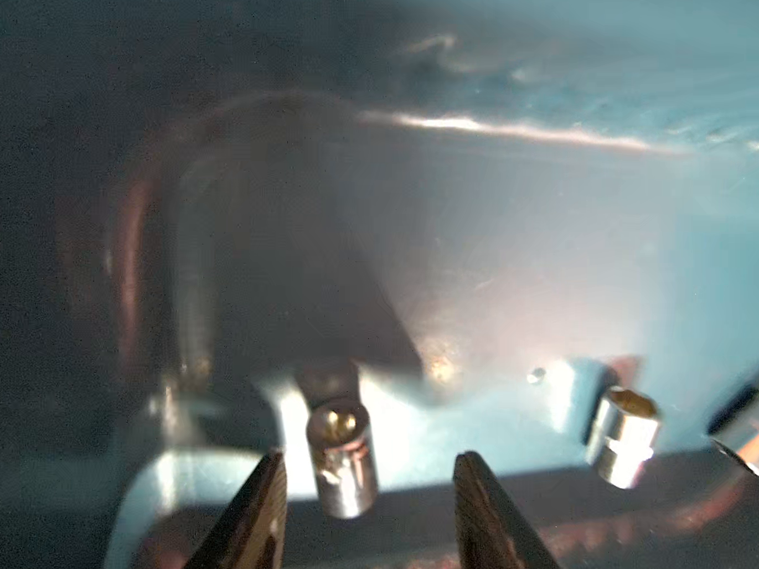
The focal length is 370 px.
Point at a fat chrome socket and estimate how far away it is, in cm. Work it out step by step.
Position in the image: (626, 423)
Endpoints: (608, 482), (637, 393)
Apparent span = sqrt((637 - 608)**2 + (482 - 393)**2) = 94 px
True span ~ 2.9 cm
Depth = focal length * true span / apparent span = 370 * 2.9 / 94 = 11.4 cm
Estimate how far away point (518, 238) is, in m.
0.10
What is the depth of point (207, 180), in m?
0.08
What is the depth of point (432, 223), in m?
0.09
